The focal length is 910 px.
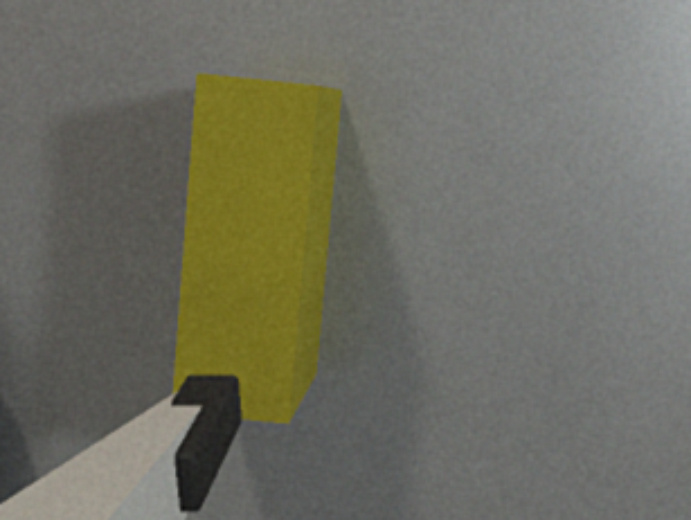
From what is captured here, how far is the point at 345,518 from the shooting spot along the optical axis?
1.138ft

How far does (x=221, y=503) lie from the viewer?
1.154 ft

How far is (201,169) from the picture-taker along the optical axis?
0.913ft

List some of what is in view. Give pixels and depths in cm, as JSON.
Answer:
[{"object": "block", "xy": [257, 237], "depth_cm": 28.0}]

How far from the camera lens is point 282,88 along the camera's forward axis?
0.271m

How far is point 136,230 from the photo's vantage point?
33.9cm

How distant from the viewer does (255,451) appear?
347 millimetres

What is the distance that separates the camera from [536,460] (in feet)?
1.097

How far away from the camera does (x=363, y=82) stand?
0.320 m
